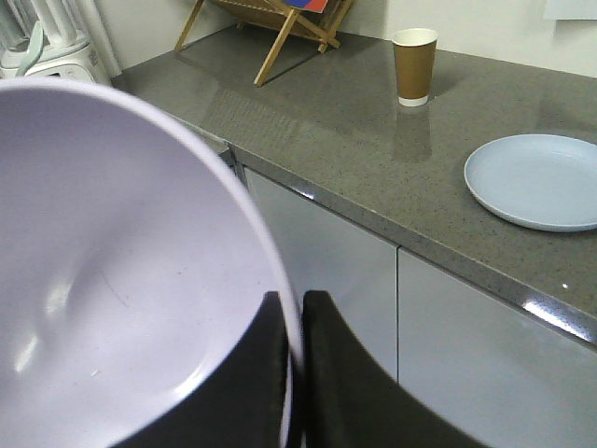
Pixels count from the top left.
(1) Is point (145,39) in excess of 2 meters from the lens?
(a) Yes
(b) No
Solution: b
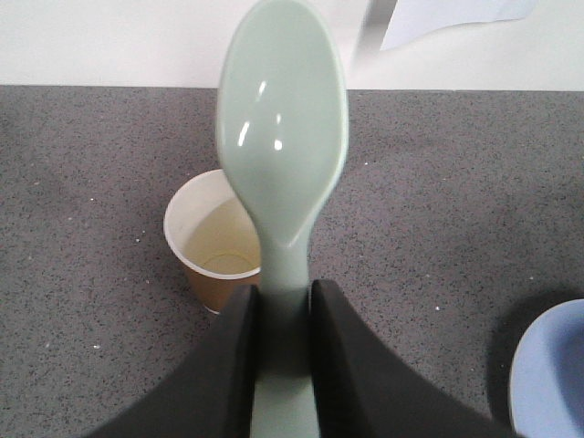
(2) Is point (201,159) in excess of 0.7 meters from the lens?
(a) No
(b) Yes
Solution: a
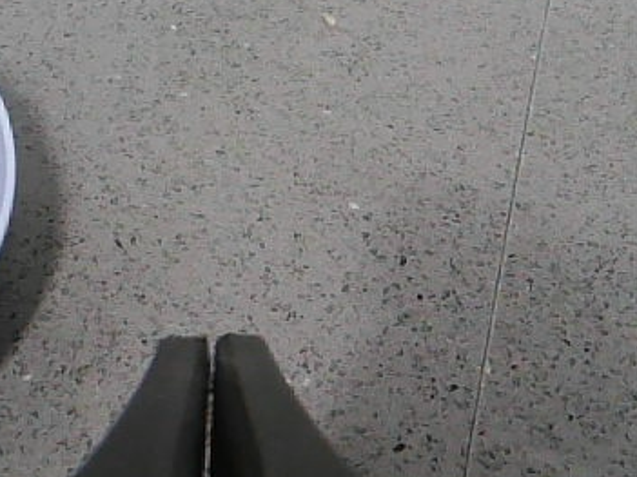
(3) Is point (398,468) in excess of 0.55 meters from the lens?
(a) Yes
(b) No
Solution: b
